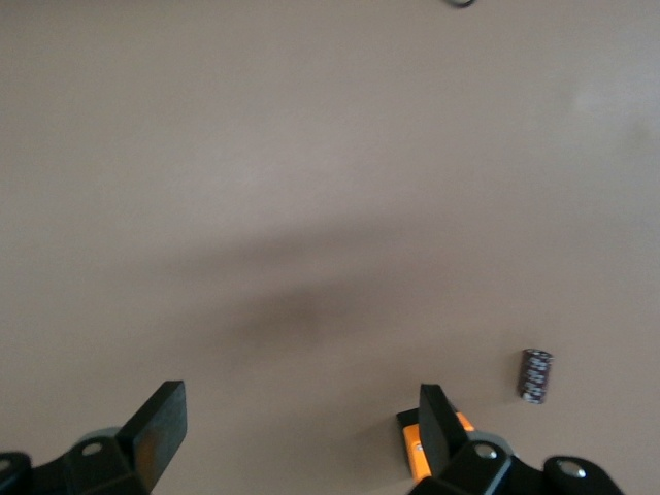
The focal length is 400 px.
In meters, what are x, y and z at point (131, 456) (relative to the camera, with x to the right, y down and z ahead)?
(-0.058, 0.060, 0.113)

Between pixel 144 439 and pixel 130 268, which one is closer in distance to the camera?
pixel 144 439

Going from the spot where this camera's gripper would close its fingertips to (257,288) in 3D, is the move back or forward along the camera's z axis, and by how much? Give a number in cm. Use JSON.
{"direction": "forward", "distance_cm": 29.1}

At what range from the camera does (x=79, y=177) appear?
1.366 ft

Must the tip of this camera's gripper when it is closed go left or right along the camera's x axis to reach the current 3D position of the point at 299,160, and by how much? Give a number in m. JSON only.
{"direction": "left", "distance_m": 0.026}

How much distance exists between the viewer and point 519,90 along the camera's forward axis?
466 mm

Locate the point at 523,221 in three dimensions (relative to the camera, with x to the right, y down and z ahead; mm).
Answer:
(234, -34, 487)

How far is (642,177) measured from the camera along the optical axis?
501 mm

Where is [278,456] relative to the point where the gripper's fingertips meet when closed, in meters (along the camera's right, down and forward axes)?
(-0.055, 0.193, 0.320)

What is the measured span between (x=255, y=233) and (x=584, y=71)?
0.436 m

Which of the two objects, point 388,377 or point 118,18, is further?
point 388,377

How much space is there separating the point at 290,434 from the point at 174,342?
177mm

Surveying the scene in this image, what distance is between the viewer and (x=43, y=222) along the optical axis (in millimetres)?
417

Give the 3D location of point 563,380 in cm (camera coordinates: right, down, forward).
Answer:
(30.6, 17.3, 52.3)

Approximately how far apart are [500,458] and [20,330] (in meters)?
0.503

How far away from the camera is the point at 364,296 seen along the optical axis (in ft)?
1.551

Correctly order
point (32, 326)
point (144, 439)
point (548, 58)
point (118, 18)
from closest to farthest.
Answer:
point (144, 439) < point (118, 18) < point (32, 326) < point (548, 58)

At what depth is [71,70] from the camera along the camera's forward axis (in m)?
0.403

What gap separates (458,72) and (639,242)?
0.325m

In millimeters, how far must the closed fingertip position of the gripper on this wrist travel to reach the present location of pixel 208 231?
314

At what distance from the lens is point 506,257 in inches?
19.30

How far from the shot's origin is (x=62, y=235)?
0.421m

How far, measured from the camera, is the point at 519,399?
1.699 ft

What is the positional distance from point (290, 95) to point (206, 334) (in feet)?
0.928

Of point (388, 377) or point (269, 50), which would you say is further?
point (388, 377)

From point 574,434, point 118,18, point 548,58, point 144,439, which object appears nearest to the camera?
point 144,439

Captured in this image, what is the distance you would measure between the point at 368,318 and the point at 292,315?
91 millimetres
